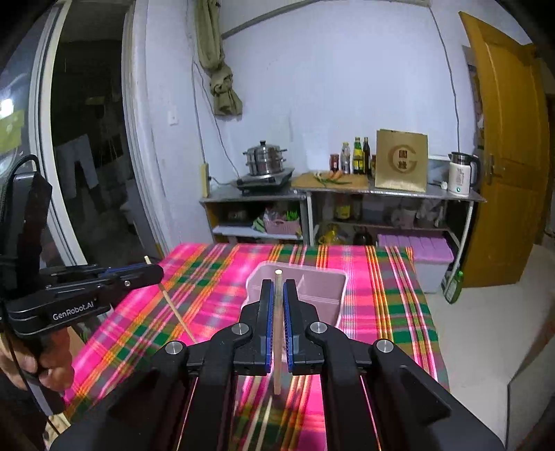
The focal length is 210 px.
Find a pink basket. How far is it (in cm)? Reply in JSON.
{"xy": [274, 227], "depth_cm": 133.5}
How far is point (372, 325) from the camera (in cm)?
35.5
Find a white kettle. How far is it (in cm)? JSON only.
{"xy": [457, 188], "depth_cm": 82.9}
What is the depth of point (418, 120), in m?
1.09
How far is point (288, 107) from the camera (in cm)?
138.0
